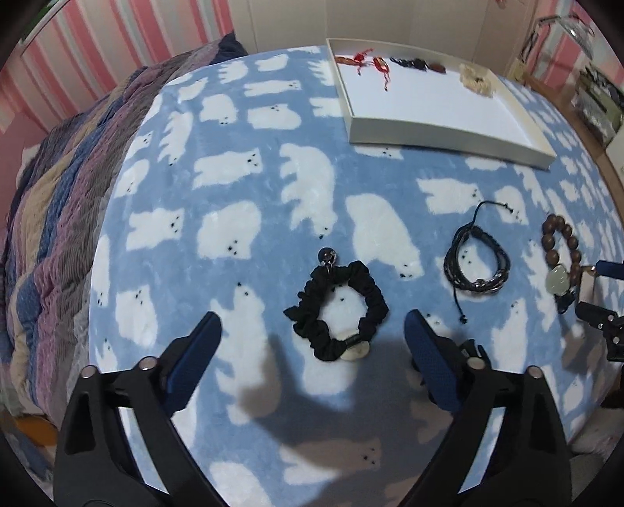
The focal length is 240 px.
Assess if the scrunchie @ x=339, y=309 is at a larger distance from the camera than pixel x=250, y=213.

no

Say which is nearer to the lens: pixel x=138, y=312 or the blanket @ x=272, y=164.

pixel x=138, y=312

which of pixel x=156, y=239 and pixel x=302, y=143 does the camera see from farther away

pixel x=302, y=143

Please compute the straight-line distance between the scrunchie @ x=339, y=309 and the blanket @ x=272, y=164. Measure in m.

0.143 m

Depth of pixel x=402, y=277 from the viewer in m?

0.175 m

